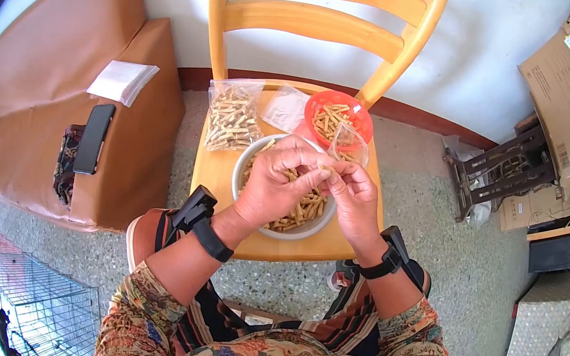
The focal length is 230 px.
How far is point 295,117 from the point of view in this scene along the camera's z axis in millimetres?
517

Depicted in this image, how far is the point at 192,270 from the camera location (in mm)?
242

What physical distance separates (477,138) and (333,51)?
3.666 feet

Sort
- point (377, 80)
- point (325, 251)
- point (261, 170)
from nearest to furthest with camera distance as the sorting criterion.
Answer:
point (261, 170)
point (325, 251)
point (377, 80)

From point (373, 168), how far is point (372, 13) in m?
0.475

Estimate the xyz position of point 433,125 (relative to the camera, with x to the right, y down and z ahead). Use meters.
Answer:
(0.847, -0.314, 1.069)

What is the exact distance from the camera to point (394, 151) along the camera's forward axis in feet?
3.444

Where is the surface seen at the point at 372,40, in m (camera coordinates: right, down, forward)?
(0.173, -0.281, 0.369)

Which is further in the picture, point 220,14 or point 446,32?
point 446,32

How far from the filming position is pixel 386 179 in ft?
3.216

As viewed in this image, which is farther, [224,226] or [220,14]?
[220,14]

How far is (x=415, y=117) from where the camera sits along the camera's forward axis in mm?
1049

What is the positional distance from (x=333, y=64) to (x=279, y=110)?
431mm

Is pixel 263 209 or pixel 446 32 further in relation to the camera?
pixel 446 32

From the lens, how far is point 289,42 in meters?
0.730

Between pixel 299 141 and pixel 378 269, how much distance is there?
0.724ft

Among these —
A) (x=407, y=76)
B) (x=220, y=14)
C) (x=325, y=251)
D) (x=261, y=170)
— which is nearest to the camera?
(x=261, y=170)

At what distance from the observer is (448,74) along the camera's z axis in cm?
68.7

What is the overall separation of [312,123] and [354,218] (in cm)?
28.3

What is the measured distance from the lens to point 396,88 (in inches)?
35.41

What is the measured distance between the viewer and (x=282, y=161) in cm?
25.9

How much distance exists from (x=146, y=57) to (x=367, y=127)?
2.018 feet

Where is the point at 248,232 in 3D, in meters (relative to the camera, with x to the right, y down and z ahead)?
(-0.047, 0.069, 0.278)
